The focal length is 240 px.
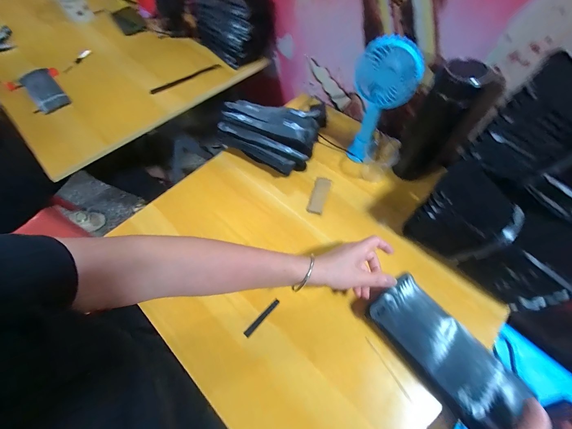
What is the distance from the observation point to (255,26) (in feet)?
1.984

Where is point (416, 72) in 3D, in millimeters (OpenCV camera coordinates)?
(216, -234, 400)

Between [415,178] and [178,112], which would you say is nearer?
[415,178]

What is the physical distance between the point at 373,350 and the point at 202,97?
2.193 ft

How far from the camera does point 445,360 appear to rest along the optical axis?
0.312 metres

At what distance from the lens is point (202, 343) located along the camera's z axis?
14.19 inches

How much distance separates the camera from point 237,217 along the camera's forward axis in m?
0.492

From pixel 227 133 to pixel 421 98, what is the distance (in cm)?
38.9

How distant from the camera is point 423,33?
43.2 centimetres

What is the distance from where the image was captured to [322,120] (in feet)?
1.940

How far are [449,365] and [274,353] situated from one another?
0.231m

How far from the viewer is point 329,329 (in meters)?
0.368

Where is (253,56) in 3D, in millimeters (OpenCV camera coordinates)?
(-92, -444, 681)

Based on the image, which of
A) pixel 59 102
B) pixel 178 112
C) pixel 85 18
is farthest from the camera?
pixel 85 18

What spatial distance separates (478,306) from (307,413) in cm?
29.7

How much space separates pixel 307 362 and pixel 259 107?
0.493m

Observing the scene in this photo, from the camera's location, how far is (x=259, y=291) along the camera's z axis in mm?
397

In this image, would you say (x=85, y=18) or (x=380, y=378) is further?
(x=85, y=18)

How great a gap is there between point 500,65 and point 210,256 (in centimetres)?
53.6

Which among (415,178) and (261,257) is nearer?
(261,257)

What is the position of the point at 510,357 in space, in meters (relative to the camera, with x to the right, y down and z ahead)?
(0.368, 0.233, 0.398)

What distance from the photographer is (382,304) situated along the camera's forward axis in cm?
34.9

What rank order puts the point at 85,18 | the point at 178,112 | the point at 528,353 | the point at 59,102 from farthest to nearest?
1. the point at 85,18
2. the point at 59,102
3. the point at 178,112
4. the point at 528,353
